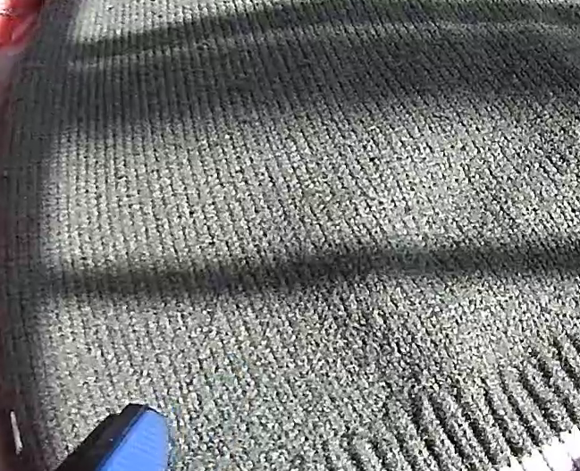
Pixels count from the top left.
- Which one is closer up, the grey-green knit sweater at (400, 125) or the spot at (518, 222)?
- The spot at (518, 222).
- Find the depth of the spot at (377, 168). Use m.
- 0.144 m.
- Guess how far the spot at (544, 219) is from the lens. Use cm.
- 12.8 cm.
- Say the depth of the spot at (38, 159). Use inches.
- 6.4 in.
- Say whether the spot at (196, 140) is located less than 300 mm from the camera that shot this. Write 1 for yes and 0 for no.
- 1
